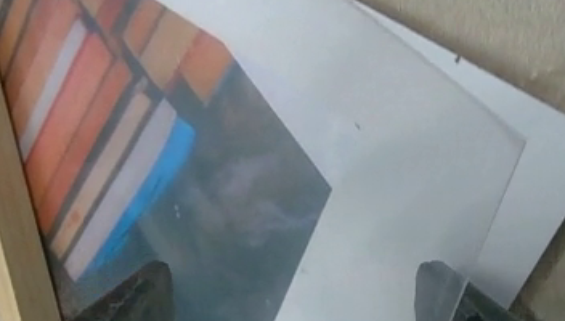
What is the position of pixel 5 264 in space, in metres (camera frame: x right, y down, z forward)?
(-0.094, 0.035, 0.237)

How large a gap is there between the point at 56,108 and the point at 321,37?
11.0 centimetres

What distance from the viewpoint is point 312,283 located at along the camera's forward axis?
0.590 feet

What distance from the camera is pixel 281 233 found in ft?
0.606

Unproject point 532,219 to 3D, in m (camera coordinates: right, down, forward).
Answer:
(0.052, 0.012, 0.144)

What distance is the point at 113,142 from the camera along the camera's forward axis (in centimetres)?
22.2

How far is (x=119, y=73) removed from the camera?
21.6cm

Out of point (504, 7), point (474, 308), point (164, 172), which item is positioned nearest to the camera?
point (474, 308)

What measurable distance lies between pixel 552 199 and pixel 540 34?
34 mm

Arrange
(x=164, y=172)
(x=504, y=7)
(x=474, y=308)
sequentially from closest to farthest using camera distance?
(x=474, y=308) → (x=504, y=7) → (x=164, y=172)

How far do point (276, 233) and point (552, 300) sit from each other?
0.073m

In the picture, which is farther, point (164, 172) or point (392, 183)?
point (164, 172)

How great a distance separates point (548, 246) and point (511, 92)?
0.033m

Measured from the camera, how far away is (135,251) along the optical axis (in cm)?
22.2

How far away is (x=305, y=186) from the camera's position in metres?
0.178

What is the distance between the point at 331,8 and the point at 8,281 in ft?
0.485

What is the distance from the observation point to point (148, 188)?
215 millimetres

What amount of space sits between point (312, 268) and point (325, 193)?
21 millimetres

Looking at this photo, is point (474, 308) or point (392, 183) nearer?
point (474, 308)

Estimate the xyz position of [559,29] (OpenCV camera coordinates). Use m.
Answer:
(0.055, -0.026, 0.138)

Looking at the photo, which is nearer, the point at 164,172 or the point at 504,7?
the point at 504,7

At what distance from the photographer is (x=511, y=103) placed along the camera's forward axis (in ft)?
0.470

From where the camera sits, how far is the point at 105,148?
225 millimetres
